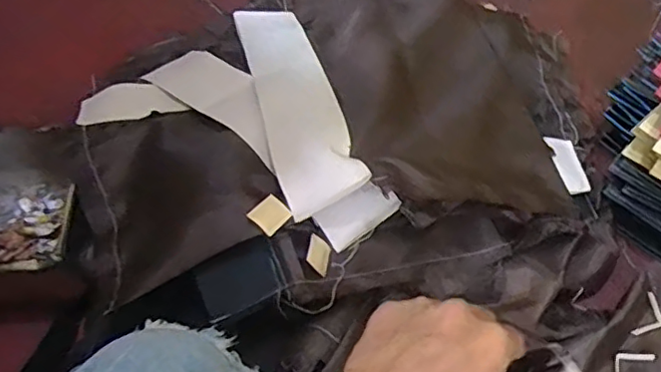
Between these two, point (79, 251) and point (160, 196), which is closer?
point (160, 196)

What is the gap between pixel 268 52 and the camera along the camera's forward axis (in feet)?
2.412

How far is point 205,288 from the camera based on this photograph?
513mm

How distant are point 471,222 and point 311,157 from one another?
170mm

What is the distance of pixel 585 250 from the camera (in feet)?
2.044

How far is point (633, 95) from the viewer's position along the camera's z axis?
0.671 m

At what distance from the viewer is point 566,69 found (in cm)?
79.8

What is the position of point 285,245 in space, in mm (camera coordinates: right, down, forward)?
(-37, 51, 516)

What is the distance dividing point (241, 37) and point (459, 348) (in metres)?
0.586

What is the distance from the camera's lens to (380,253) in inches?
21.71

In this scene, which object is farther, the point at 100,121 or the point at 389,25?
the point at 389,25

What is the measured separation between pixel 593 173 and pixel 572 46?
0.250 meters

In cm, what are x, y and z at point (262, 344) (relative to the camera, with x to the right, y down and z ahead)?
(-5.8, 13.7, 52.6)

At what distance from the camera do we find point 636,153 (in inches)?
24.36

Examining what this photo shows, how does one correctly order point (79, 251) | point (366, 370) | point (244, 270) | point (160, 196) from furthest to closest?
point (79, 251) → point (160, 196) → point (244, 270) → point (366, 370)

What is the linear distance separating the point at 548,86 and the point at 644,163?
182 mm

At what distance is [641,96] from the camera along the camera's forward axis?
66.4 centimetres

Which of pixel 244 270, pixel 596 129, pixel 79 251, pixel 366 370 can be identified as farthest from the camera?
pixel 596 129

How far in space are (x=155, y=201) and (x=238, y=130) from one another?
0.110 meters

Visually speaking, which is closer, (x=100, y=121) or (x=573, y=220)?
(x=573, y=220)

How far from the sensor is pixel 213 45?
30.03 inches

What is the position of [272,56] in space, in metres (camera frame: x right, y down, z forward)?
(-0.066, -0.151, 0.725)

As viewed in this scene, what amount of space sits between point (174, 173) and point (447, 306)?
1.138 feet
